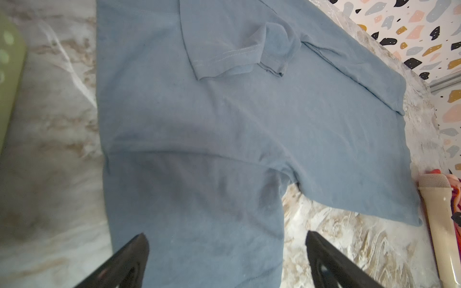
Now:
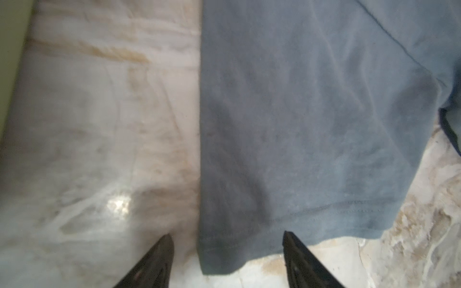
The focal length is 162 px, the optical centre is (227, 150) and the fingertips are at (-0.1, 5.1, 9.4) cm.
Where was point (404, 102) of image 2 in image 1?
[264, 196]
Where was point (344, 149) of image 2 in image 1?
[233, 245]
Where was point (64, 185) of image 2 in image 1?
out of view
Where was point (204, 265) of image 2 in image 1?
out of view
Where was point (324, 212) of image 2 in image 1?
out of view
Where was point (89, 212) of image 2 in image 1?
out of view
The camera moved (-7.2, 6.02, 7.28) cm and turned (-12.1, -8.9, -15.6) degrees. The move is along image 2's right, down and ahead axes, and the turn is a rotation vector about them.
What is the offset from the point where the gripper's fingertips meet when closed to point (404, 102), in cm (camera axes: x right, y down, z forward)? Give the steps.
In image 1: (264, 196)
Lens distortion: small
Corrected for the turn = (264, 196) rotated by (12.1, 8.9, 15.6) degrees = (280, 174)
Disparity in x = 280 - 404 = -124 px
Pixels from centre = 280 - 227 = 53 px
Depth = (focal length × move right - pixels from centre × move ahead) / disparity = (162 × (-7.2) - 53 × 7.28) / (-124) = (-1166.4 - 385.84) / (-124) = -1552.24 / (-124) = 12.5 cm
Right of the camera ≈ 13.6 cm
Down from the camera ≈ -3.5 cm
Offset = (right, down, depth) - fingertips = (13.6, -3.5, 12.5) - (-0.1, 5.1, 9.4) = (13.7, -8.6, 3.1) cm
Would closing now pinch that exact spot? no
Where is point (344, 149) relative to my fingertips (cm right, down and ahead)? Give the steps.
In image 1: (233, 245)
Lens distortion: small
Corrected for the turn = (233, 245) rotated by (12.1, 8.9, 15.6) degrees = (237, 206)
Disparity in x = 237 - 344 = -107 px
Pixels from centre = 237 - 227 = 10 px
Depth = (focal length × move right - pixels from centre × move ahead) / disparity = (162 × (-7.2) - 10 × 7.28) / (-107) = (-1166.4 - 72.8) / (-107) = -1239.2 / (-107) = 11.6 cm
Right of the camera = (x - centre x) × depth / focal length = (344 - 227) × 11.6 / 162 = 8.4 cm
Down from the camera = (y - centre y) × depth / focal length = (149 - 150) × 11.6 / 162 = -0.1 cm
Offset = (right, down, depth) - fingertips = (8.4, -0.1, 11.6) - (-0.1, 5.1, 9.4) = (8.5, -5.2, 2.2) cm
Would closing now pinch that exact spot? no
